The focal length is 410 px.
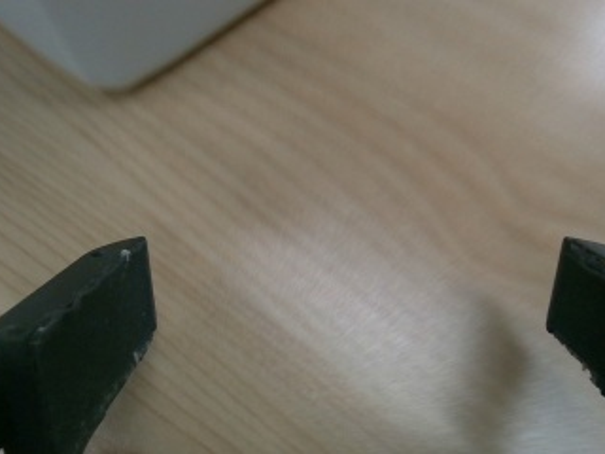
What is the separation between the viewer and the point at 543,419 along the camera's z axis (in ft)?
0.316

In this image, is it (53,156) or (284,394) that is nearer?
(284,394)

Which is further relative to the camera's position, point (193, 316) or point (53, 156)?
point (53, 156)

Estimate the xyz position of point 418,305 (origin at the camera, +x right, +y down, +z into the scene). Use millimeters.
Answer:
(31, 21, 108)

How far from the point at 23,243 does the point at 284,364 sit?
0.262ft

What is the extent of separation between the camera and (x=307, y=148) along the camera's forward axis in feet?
0.428

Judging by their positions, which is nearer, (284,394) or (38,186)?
(284,394)

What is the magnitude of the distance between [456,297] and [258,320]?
2.09 inches

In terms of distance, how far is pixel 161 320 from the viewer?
10.6 centimetres

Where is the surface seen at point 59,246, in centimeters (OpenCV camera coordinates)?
(-6.7, 0.6, 11.5)

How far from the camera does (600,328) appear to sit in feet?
0.234

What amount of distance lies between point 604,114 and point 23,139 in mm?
192

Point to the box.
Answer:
(116, 36)

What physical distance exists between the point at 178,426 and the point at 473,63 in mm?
149

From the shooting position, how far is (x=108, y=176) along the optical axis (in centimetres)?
12.5

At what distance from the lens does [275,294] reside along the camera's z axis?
110mm

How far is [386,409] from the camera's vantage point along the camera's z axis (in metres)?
0.097

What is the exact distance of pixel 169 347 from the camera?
0.103 m
